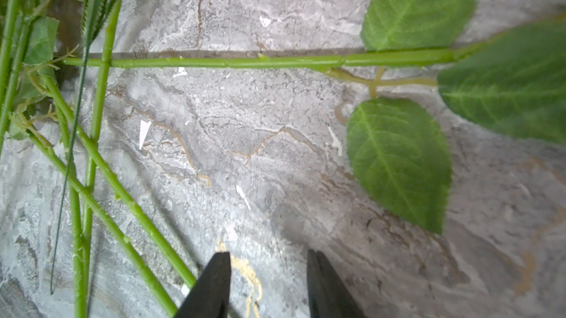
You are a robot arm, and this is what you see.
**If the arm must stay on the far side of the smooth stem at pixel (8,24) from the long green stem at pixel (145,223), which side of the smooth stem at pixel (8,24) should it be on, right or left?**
Left.

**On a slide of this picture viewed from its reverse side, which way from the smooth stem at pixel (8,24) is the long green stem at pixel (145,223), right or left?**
Left.

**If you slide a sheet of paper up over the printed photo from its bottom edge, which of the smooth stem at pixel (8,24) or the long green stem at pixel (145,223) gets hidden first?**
The long green stem.

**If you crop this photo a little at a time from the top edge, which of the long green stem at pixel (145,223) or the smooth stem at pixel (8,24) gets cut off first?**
The smooth stem.

